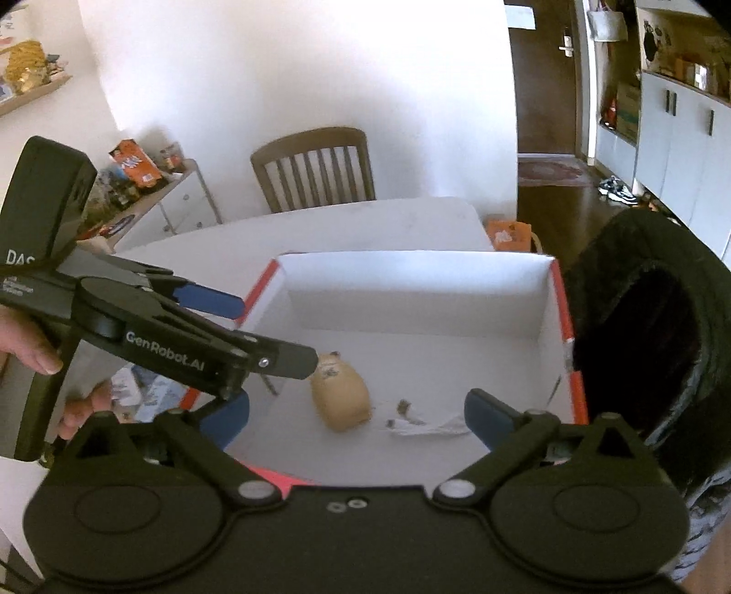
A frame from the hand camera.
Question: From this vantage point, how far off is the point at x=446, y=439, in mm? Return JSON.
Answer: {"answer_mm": 281}

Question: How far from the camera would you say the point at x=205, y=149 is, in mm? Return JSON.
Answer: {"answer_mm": 1204}

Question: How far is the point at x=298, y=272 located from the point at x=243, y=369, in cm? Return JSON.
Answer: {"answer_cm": 22.9}

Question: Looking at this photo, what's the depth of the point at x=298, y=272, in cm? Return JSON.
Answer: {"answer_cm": 35.6}

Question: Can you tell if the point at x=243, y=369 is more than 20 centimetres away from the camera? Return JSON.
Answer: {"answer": false}

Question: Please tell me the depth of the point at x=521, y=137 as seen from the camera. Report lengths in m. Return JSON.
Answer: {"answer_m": 2.378}

